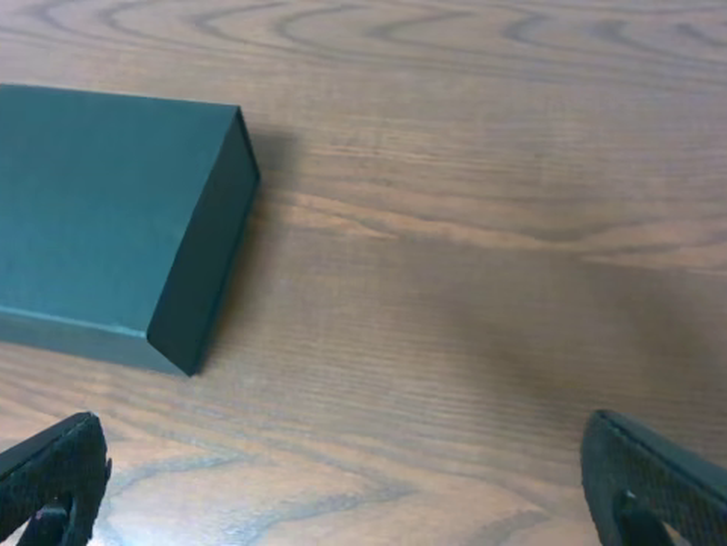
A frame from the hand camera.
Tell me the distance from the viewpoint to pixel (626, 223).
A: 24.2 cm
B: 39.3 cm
B
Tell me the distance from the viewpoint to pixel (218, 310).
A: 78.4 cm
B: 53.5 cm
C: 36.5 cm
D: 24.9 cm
C
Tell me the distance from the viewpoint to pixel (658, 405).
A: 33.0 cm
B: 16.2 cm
A
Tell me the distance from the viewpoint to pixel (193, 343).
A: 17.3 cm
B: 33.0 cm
B
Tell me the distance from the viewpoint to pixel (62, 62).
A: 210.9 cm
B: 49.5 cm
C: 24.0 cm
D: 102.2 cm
B
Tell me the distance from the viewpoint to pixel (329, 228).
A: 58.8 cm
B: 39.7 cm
B
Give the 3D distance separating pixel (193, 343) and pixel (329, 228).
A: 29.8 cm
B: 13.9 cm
B
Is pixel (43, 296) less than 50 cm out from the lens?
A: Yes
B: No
A
